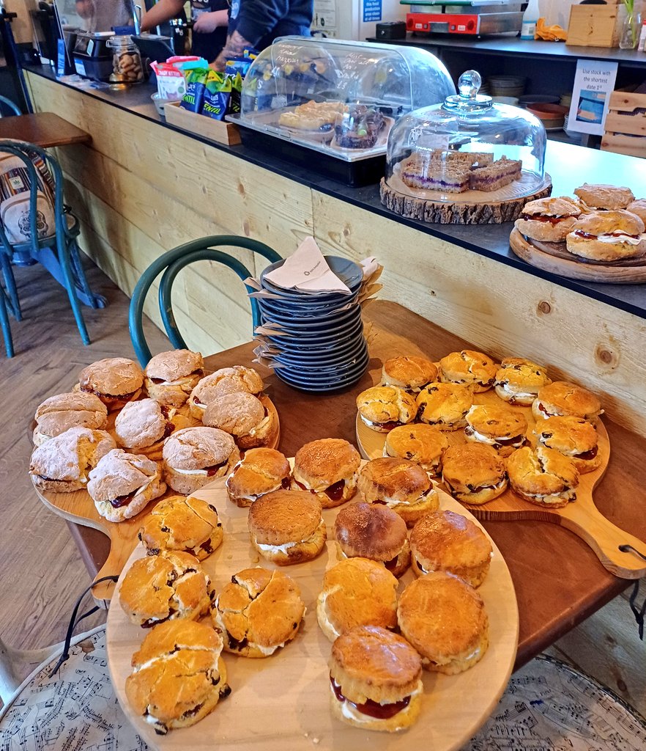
range to the powdered sugar dusted bun seen at <68, 414>: 40.8 inches.
range to the glass cake dome seen at <466, 150>: 49.1 inches.
range to the clear display case lid seen at <339, 92>: 61.2 inches.
